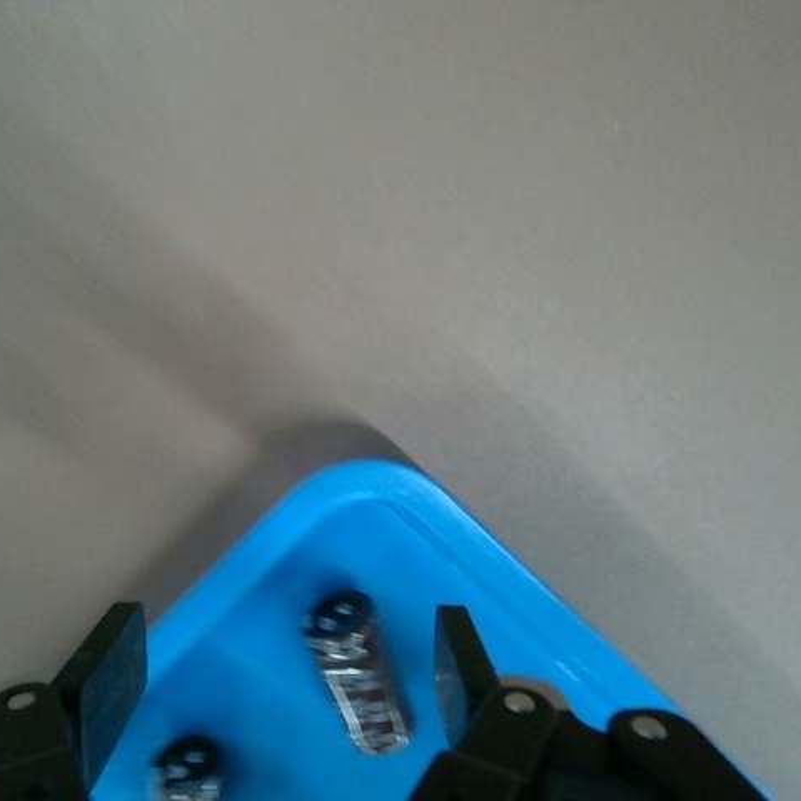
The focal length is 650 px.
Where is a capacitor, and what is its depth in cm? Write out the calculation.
Pixel: (344, 634)
Edge pixels: (331, 596), (384, 753)
Size in pixels = √((384 − 331)² + (753 − 596)²) = 166 px
Actual size ≈ 6.8 cm
Depth = focal length × actual size / size in pixels = 650 × 6.8 / 166 = 26.6 cm
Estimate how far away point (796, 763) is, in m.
0.312
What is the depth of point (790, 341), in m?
0.252
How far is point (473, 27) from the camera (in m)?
0.215
